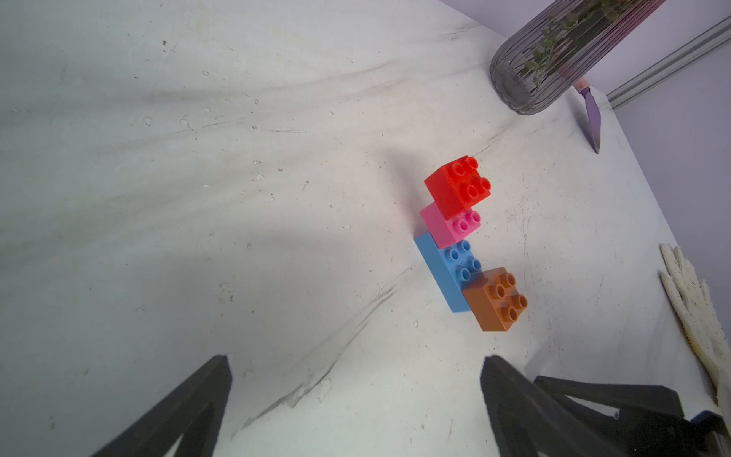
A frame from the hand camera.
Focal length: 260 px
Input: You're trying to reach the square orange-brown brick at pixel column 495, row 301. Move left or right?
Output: It's right for the square orange-brown brick at pixel column 495, row 301.
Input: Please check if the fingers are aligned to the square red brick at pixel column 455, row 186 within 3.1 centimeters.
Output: No.
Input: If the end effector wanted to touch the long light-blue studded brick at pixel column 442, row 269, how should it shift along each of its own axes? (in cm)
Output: In the gripper's frame, the offset from the fingertips to the long light-blue studded brick at pixel column 442, row 269 is 6.5 centimeters right, 3.0 centimeters down and 10.1 centimeters forward.
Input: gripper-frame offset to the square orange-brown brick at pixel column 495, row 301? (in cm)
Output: Using the gripper's own axes, the move from the fingertips to the square orange-brown brick at pixel column 495, row 301 is 9.4 centimeters right, 3.6 centimeters down and 7.4 centimeters forward.
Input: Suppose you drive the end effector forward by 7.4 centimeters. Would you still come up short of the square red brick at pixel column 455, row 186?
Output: Yes.
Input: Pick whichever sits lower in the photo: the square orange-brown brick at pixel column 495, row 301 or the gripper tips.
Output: In the photo, the gripper tips appear lower than the square orange-brown brick at pixel column 495, row 301.
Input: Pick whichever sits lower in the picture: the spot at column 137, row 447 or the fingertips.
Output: In the picture, the spot at column 137, row 447 appears lower than the fingertips.
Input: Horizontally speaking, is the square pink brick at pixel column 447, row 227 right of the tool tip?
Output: Yes.
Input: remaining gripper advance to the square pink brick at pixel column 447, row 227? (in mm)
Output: 99 millimeters forward.
